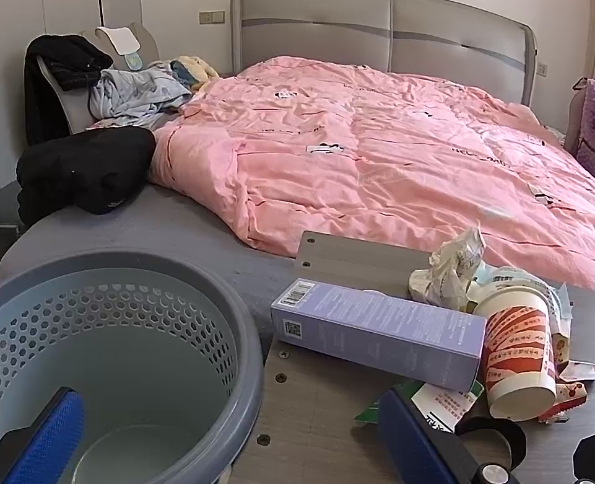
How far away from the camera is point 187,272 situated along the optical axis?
316mm

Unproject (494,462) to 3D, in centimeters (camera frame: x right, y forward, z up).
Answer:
(14.4, 20.5, -14.1)

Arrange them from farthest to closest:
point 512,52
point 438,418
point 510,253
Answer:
point 512,52 > point 510,253 > point 438,418

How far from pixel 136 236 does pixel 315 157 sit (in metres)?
0.412

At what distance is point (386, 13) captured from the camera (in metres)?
1.901

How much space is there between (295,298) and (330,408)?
0.083 m

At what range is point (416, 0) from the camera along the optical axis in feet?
6.038

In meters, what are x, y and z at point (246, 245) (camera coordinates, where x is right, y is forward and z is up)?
(-0.082, 0.619, -0.005)

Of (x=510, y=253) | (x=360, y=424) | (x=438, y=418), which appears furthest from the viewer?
(x=510, y=253)

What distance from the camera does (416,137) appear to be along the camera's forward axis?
109.3 centimetres

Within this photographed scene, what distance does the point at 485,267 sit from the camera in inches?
13.34

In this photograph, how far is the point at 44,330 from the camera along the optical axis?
312 millimetres

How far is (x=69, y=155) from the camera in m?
0.657

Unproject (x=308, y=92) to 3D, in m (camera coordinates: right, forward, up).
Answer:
(0.063, 1.534, 0.633)

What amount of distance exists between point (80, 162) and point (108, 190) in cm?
8.6

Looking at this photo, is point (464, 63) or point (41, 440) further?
point (464, 63)

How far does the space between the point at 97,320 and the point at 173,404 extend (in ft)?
0.451

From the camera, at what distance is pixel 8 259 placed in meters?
0.580

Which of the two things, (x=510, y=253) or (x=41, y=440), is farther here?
(x=510, y=253)

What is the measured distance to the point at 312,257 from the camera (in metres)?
0.380

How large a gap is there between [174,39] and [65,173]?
209.0cm

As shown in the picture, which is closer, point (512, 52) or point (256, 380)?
point (256, 380)

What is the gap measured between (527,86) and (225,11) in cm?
192.6
